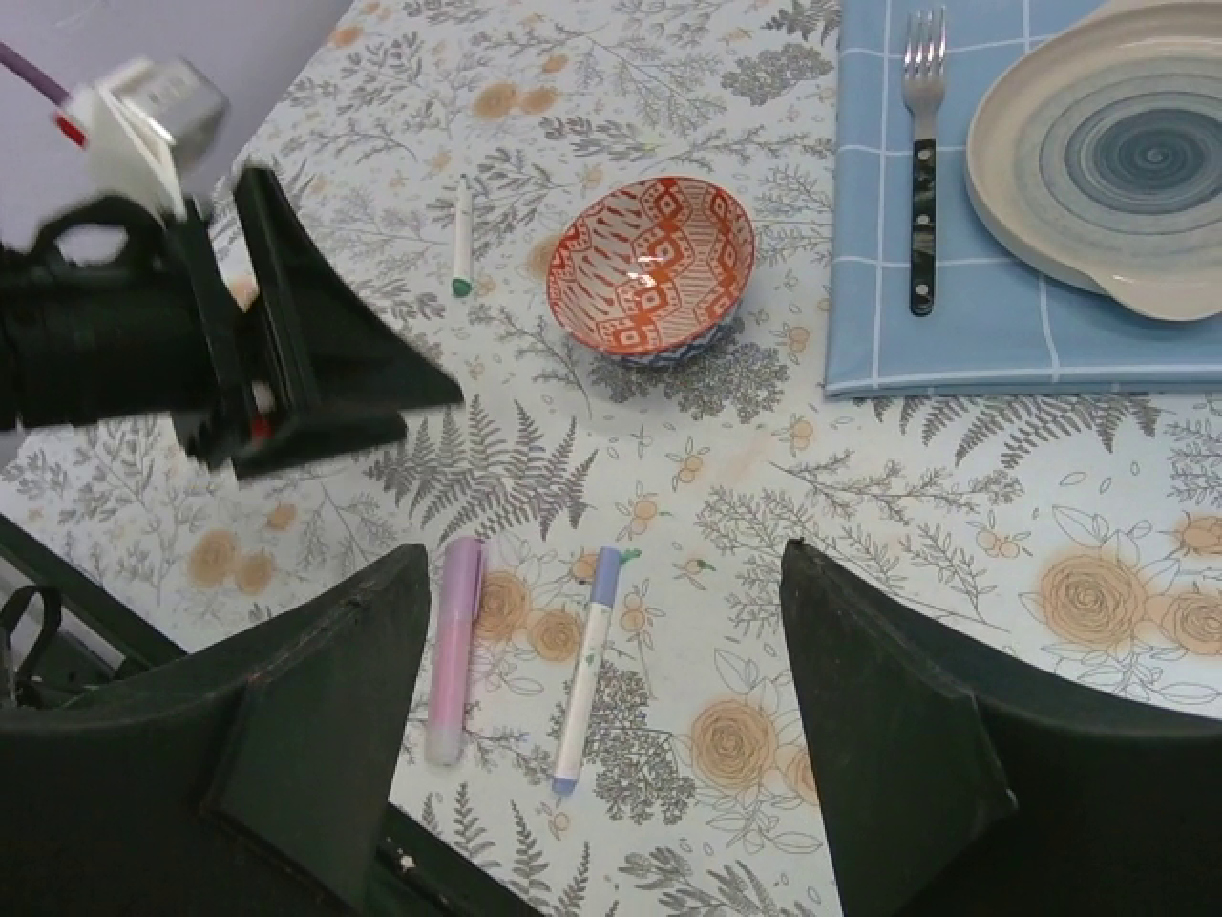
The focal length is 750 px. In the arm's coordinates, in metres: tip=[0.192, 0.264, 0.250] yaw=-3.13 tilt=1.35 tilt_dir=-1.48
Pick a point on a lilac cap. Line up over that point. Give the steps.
Lilac cap: pixel (608, 558)
Going straight down, the gripper lands at: (772, 721)
Error right in the picture ≈ -0.077 m
Error up in the picture ≈ 0.084 m
Picture right, in the arm's axes = (cos(yaw), sin(yaw)) = (cos(-3.13), sin(-3.13)) = (-1.000, -0.012)
Picture up, in the arm's axes = (-sin(yaw), cos(yaw)) = (0.012, -1.000)
Move = error right × picture right + error up × picture up = -0.077 × (-1.000, -0.012) + 0.084 × (0.012, -1.000) = (0.078, -0.083) m
Target = tip + move = (0.192, 0.264) + (0.078, -0.083) = (0.270, 0.181) m
Distance to move = √(0.078² + (-0.083)²) = 0.114 m
Lined up already (within 0.02 m)? 0.114 ≥ 0.02, so no
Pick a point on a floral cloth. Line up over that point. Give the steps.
Floral cloth: pixel (1051, 526)
Going straight down, the gripper lands at: (772, 721)
Error right in the picture ≈ 0.135 m
Error up in the picture ≈ 0.081 m
Picture right, in the arm's axes = (cos(yaw), sin(yaw)) = (cos(-3.13), sin(-3.13)) = (-1.000, -0.012)
Picture up, in the arm's axes = (-sin(yaw), cos(yaw)) = (0.012, -1.000)
Move = error right × picture right + error up × picture up = 0.135 × (-1.000, -0.012) + 0.081 × (0.012, -1.000) = (-0.134, -0.083) m
Target = tip + move = (0.192, 0.264) + (-0.134, -0.083) = (0.058, 0.181) m
Distance to move = √((-0.134)² + (-0.083)²) = 0.158 m
Lined up already (within 0.02 m)? 0.158 ≥ 0.02, so no
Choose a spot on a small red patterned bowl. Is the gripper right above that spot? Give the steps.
Small red patterned bowl: pixel (652, 268)
Going straight down, the gripper lands at: (772, 721)
Error right in the picture ≈ -0.047 m
Error up in the picture ≈ 0.264 m
Picture right, in the arm's axes = (cos(yaw), sin(yaw)) = (cos(-3.13), sin(-3.13)) = (-1.000, -0.012)
Picture up, in the arm's axes = (-sin(yaw), cos(yaw)) = (0.012, -1.000)
Move = error right × picture right + error up × picture up = -0.047 × (-1.000, -0.012) + 0.264 × (0.012, -1.000) = (0.050, -0.263) m
Target = tip + move = (0.192, 0.264) + (0.050, -0.263) = (0.242, 0.001) m
Distance to move = √(0.050² + (-0.263)²) = 0.268 m
Lined up (within 0.02 m)? 0.268 ≥ 0.02, so no
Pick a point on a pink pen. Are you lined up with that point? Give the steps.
Pink pen: pixel (464, 553)
Going straight down, the gripper lands at: (772, 721)
Error right in the picture ≈ -0.164 m
Error up in the picture ≈ 0.097 m
Picture right, in the arm's axes = (cos(yaw), sin(yaw)) = (cos(-3.13), sin(-3.13)) = (-1.000, -0.012)
Picture up, in the arm's axes = (-sin(yaw), cos(yaw)) = (0.012, -1.000)
Move = error right × picture right + error up × picture up = -0.164 × (-1.000, -0.012) + 0.097 × (0.012, -1.000) = (0.165, -0.095) m
Target = tip + move = (0.192, 0.264) + (0.165, -0.095) = (0.357, 0.169) m
Distance to move = √(0.165² + (-0.095)²) = 0.190 m
Lined up (within 0.02 m)? 0.190 ≥ 0.02, so no
